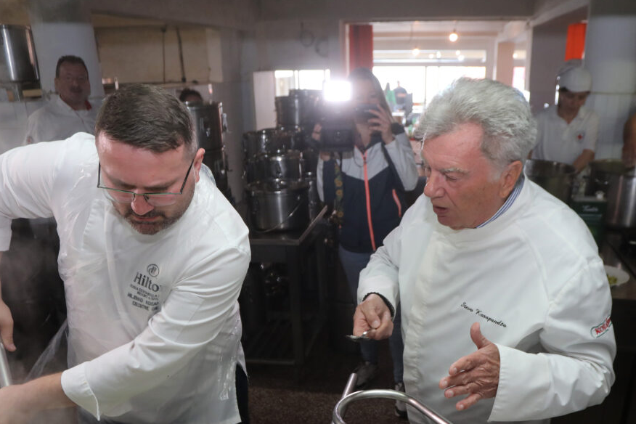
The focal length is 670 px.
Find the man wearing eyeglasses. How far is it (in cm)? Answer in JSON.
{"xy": [122, 280], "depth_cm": 118.5}
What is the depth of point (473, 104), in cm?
102.9
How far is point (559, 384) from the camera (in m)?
0.98
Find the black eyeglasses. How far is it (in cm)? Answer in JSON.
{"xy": [146, 195], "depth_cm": 101.5}
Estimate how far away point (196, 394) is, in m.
1.28
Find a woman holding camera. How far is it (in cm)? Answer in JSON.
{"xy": [368, 197], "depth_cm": 225.7}
